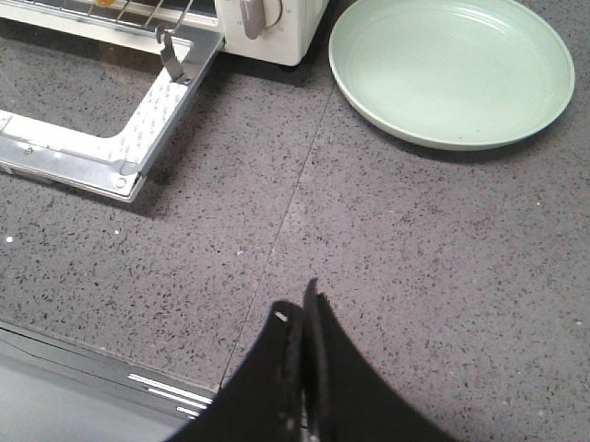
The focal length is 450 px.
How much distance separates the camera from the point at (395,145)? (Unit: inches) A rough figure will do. 14 in
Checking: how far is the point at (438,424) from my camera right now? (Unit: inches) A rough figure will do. 10 in
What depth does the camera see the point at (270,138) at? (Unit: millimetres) 364 mm
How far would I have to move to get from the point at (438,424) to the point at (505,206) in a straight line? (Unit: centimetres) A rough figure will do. 16 cm
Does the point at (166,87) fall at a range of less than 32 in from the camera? yep
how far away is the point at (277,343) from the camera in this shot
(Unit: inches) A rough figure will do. 4 in
